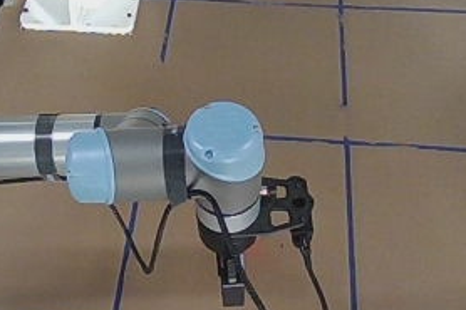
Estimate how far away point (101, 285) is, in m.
1.065
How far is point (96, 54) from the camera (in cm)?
137.5
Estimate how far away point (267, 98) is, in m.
1.305
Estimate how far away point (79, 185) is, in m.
0.600
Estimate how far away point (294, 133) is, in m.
1.256
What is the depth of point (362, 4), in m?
1.475
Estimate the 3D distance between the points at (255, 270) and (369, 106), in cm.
44.8
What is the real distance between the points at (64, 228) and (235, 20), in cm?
63.0
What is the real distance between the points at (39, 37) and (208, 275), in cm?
70.4
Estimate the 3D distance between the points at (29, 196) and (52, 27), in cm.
44.5
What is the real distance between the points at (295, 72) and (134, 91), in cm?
35.0
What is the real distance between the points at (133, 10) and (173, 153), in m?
0.925
